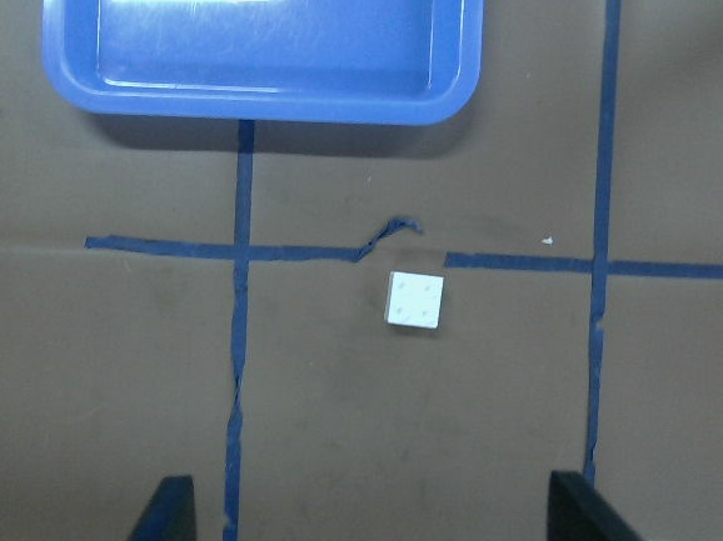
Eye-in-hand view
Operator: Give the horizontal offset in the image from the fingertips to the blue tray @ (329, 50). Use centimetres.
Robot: 1.0 left
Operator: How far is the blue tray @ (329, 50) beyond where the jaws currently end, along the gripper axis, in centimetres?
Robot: 23.4
